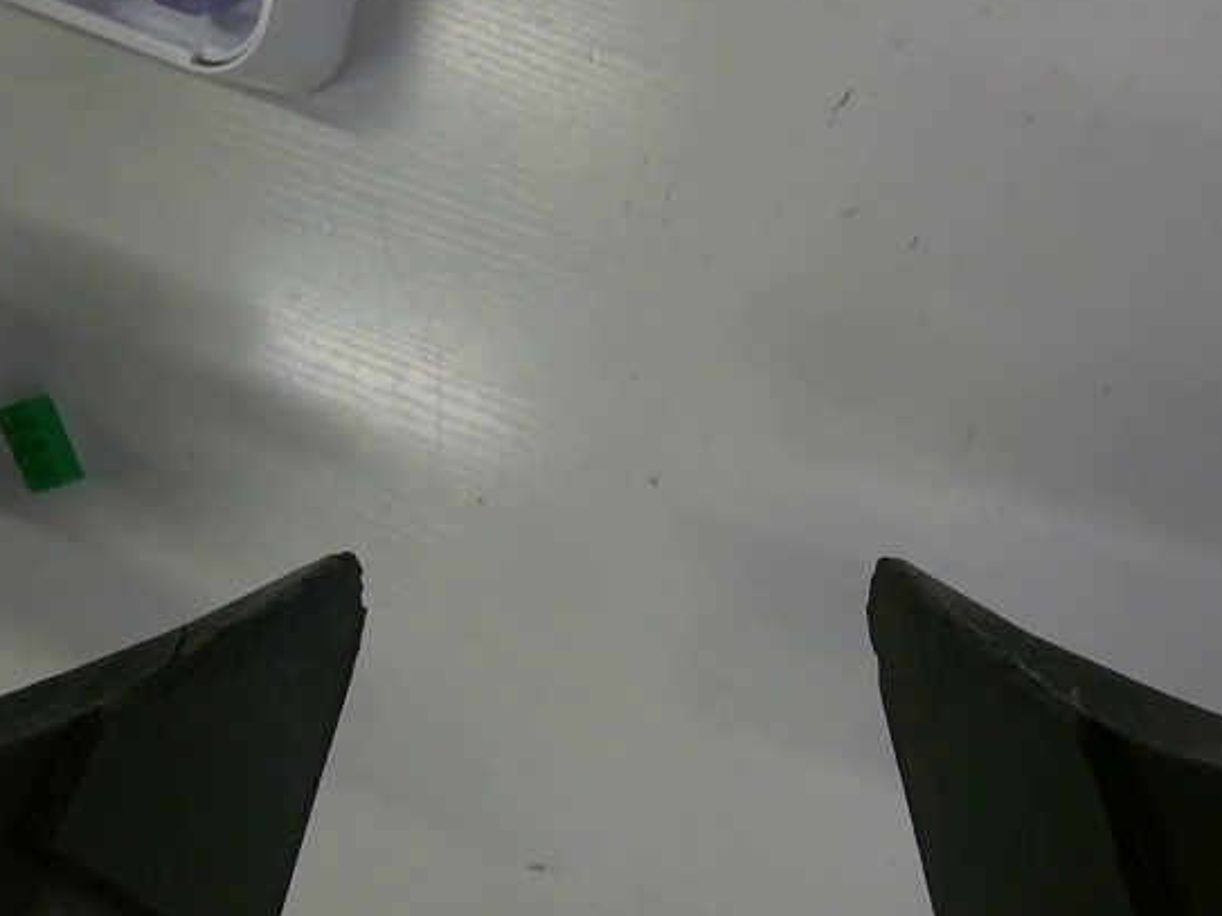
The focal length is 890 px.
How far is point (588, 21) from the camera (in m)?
0.251
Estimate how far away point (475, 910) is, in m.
0.339
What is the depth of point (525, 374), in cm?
28.1
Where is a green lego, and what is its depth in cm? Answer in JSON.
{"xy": [32, 426], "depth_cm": 30.9}
